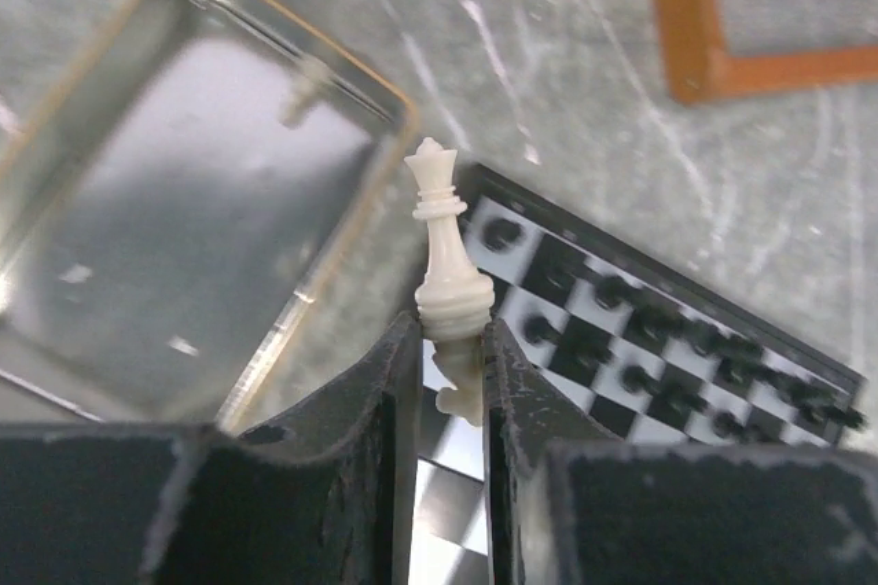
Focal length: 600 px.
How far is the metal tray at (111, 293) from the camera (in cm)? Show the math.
Physical size ~ 14.3 cm
Opposite edges: (17, 142), (293, 332)
Size in the image = sqrt((293 - 17)**2 + (332 - 142)**2) = 335 px
Depth = focal length * physical size / size in the image = 600 * 14.3 / 335 = 25.6 cm
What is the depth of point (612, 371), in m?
0.313
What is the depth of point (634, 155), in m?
0.336
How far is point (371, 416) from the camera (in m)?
0.085
